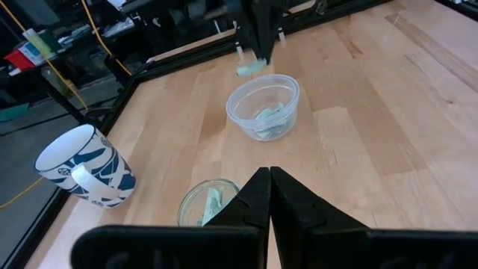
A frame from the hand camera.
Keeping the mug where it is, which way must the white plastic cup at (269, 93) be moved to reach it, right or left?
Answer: Left
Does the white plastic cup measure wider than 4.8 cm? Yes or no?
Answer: Yes
